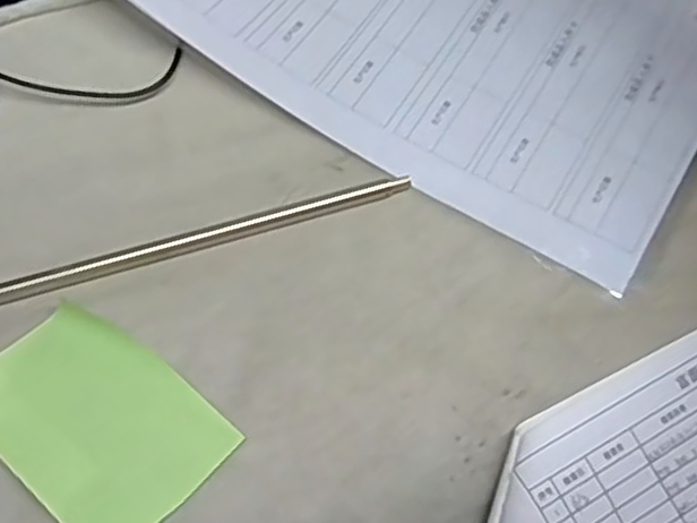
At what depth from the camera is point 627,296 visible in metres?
0.312

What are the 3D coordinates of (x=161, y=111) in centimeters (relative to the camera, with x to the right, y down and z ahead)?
(-8.4, -6.7, 35.0)

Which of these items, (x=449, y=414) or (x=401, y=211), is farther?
(x=401, y=211)

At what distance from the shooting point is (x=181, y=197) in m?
0.332

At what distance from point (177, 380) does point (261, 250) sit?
0.215ft

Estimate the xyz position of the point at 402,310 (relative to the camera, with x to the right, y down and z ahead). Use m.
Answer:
(0.022, 0.020, 0.308)

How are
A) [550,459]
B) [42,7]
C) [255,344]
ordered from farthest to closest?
[42,7] > [255,344] > [550,459]

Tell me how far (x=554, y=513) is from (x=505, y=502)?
0.058 ft

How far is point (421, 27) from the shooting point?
14.81 inches

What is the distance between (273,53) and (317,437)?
18.3 centimetres

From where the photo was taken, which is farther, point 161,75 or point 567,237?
point 161,75

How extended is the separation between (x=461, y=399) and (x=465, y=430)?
0.041ft

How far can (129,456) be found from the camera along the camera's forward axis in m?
0.277

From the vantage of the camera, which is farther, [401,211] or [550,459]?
[401,211]

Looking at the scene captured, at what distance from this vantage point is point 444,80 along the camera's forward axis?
1.189 feet

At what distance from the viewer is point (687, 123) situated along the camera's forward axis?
34.5 centimetres

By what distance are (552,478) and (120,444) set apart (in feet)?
0.519

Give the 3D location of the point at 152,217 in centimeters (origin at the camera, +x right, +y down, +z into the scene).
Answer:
(-8.2, -1.8, 32.5)

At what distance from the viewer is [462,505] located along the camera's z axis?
0.275 m

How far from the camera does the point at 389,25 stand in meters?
0.376

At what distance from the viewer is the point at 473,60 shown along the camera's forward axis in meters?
0.366

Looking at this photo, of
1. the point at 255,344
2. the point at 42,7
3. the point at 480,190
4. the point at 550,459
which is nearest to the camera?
the point at 550,459

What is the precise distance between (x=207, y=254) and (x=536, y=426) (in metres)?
0.151
